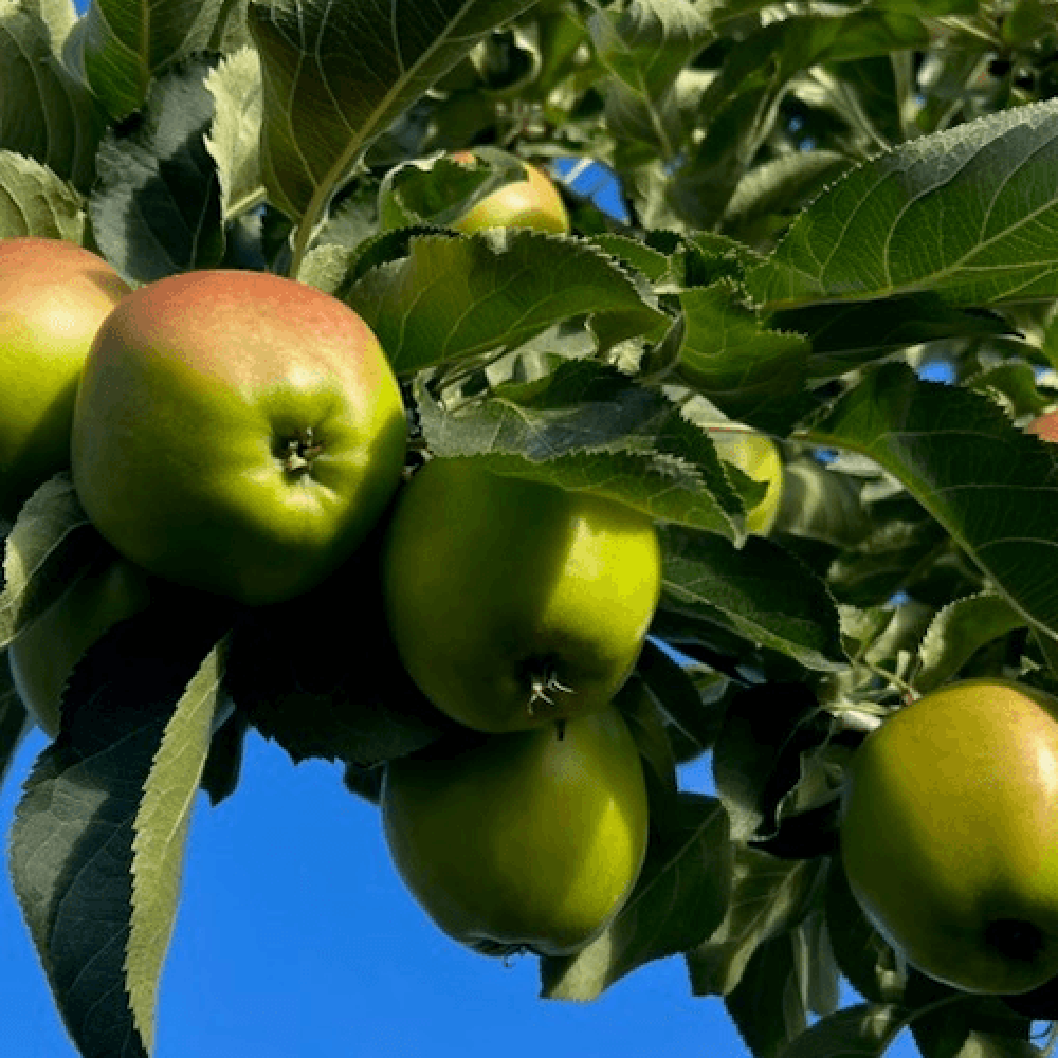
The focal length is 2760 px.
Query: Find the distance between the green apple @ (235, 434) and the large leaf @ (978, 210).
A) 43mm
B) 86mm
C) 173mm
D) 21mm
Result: C
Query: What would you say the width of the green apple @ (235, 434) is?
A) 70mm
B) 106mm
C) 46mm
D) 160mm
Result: A
